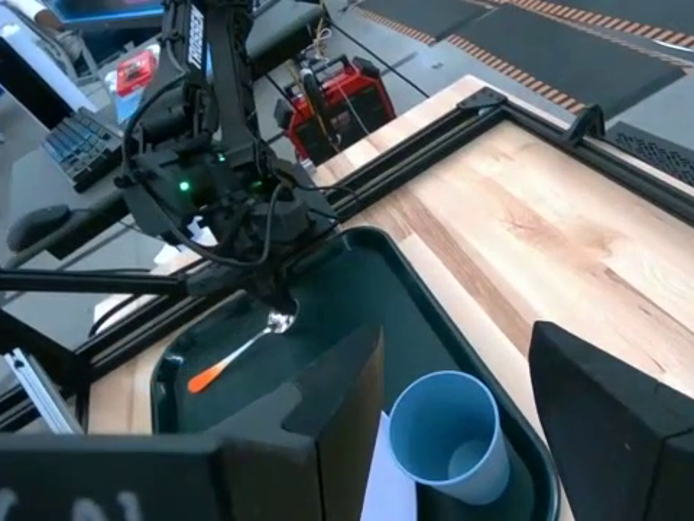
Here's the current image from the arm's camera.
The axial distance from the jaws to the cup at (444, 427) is 22.7 cm.
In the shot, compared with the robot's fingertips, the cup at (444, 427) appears lower.
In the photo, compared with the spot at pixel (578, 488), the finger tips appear higher.
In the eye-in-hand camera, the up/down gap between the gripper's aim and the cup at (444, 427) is 21.4 cm down.
